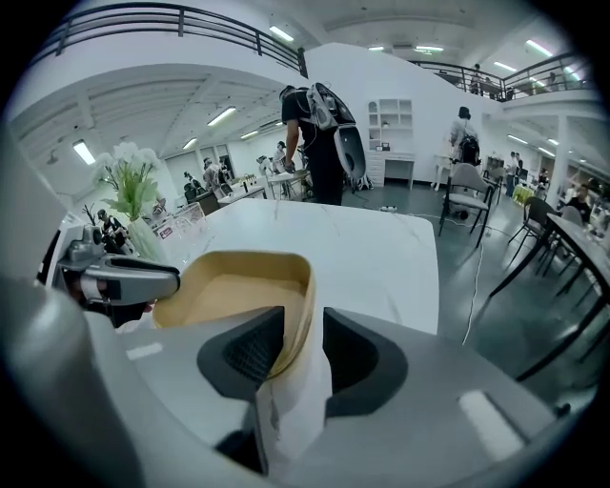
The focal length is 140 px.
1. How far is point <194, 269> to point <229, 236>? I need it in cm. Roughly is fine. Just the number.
19
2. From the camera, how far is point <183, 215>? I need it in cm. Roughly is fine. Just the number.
31
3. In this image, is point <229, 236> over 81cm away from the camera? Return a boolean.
False
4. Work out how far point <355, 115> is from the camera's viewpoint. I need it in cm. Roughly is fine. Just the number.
248
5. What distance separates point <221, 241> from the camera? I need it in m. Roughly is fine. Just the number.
0.32
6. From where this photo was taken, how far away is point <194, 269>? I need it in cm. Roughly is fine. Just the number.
16
